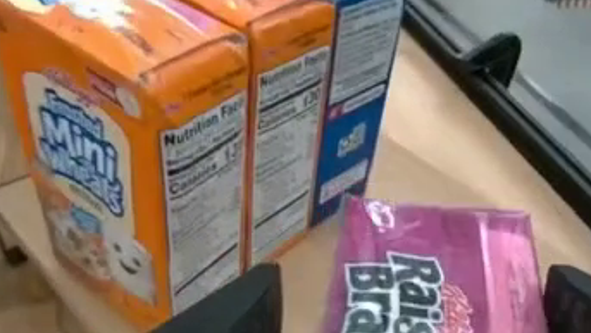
Q1. Depth reading at the surface at (271,169), in cm? Round it.
A1. Approximately 22 cm.

Q2. Estimate the real-world distance between the surface at (452,228) and the surface at (338,290). Report lengths in cm. Round it.
A2. Approximately 3 cm.

Q3. distance camera the surface at (326,94)
Report lengths in cm. Round it.
A3. Approximately 22 cm.

